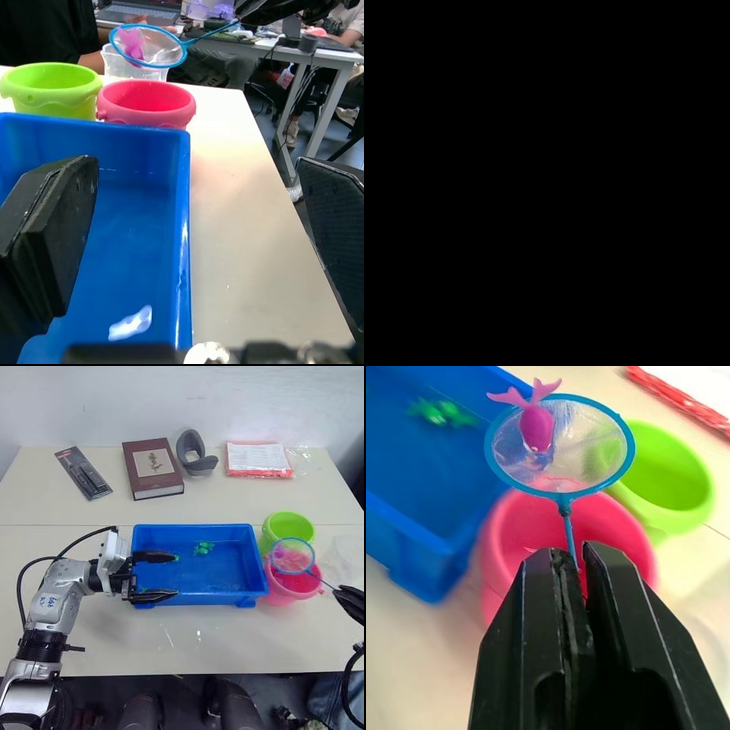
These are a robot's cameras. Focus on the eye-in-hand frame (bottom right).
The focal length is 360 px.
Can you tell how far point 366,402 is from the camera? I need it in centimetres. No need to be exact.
33 cm
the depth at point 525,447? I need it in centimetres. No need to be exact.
17 cm
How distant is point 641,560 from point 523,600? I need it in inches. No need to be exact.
7 in
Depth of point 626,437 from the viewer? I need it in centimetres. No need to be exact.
17 cm
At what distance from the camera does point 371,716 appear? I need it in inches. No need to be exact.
9 in
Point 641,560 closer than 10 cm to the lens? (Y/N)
N
